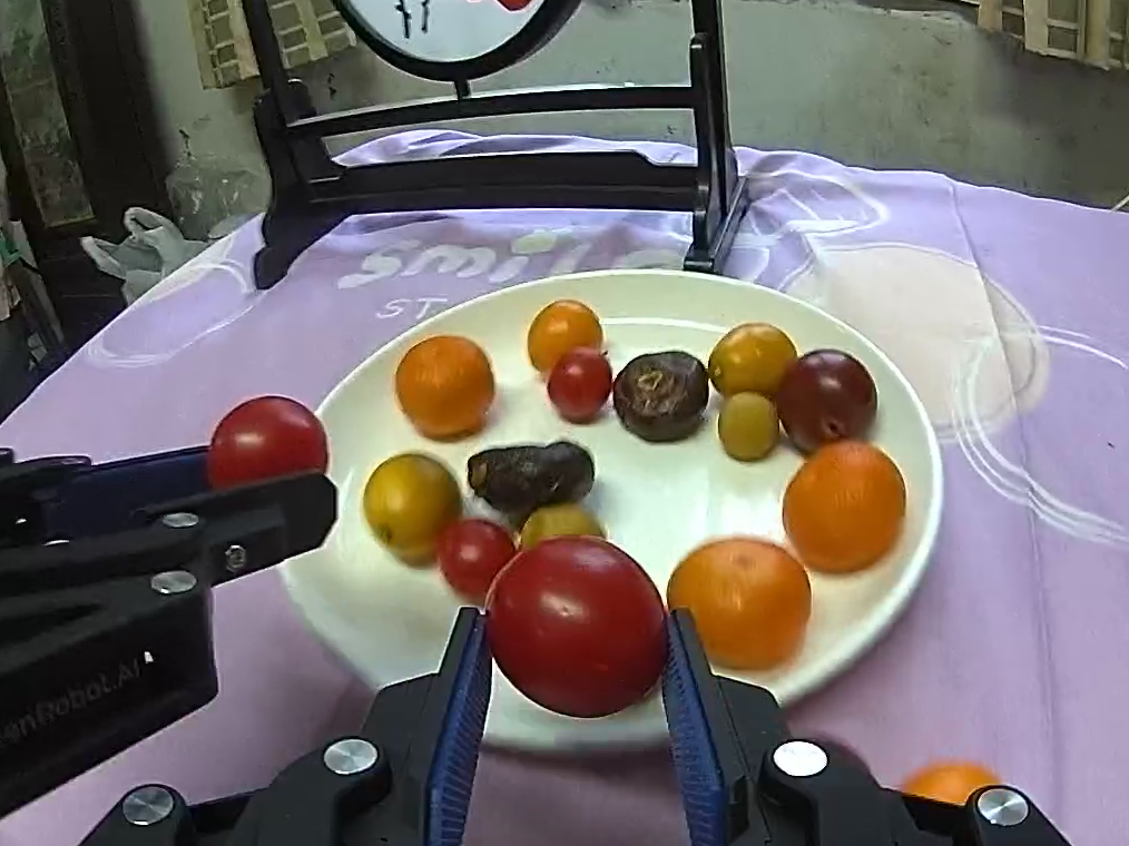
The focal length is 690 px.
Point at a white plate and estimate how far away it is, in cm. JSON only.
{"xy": [674, 498], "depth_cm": 26.8}
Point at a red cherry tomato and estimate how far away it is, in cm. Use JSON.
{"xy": [575, 619], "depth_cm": 10.6}
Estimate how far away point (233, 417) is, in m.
0.15
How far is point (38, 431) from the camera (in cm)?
37.1
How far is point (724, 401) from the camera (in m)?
0.28
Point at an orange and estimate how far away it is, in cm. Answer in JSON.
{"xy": [847, 493], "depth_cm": 21.0}
